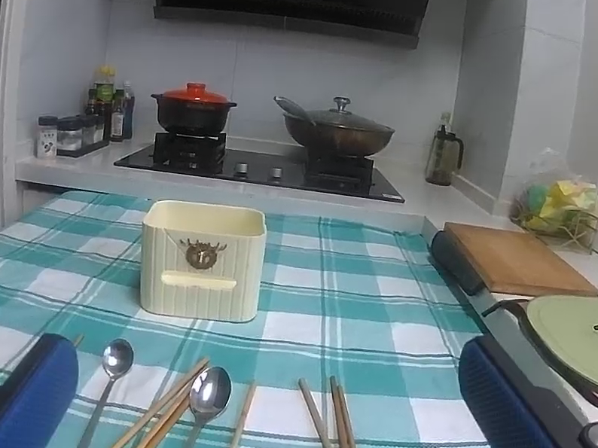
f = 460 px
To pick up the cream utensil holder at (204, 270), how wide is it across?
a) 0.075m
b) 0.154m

b)

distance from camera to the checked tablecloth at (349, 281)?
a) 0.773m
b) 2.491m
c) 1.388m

a)

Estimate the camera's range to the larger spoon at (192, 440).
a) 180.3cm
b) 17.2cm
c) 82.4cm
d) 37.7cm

d)

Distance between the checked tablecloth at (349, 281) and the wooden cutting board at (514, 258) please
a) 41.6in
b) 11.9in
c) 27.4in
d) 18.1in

b)

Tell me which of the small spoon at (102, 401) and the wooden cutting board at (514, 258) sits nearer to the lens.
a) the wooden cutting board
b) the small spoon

b)

